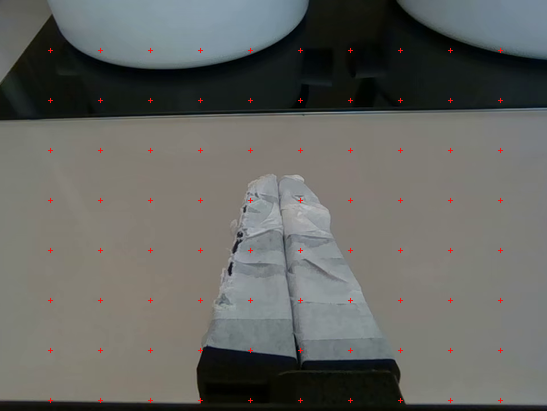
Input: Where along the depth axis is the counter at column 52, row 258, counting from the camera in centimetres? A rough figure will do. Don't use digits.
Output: twenty-six centimetres
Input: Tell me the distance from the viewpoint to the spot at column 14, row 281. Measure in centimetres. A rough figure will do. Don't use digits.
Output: twenty-four centimetres
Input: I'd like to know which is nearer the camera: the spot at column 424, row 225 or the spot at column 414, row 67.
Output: the spot at column 424, row 225
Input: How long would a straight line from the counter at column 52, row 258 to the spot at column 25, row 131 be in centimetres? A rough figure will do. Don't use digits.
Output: sixteen centimetres
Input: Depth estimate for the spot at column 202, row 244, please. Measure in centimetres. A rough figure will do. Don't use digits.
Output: twenty-seven centimetres
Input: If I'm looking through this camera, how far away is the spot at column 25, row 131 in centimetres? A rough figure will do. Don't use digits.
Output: thirty-four centimetres
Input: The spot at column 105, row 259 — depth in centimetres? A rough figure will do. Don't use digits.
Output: twenty-six centimetres
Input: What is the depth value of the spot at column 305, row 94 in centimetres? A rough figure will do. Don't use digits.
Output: thirty-eight centimetres
